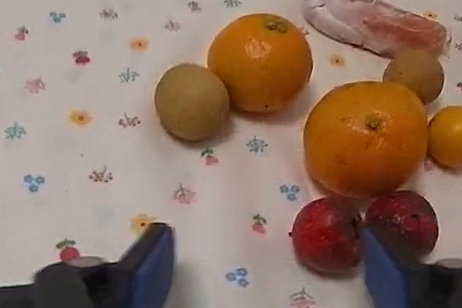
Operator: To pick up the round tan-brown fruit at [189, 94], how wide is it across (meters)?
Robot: 0.026m
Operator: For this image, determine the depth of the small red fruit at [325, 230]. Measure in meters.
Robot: 0.181m
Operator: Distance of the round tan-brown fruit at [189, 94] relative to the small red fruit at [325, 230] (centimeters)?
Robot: 6.7cm
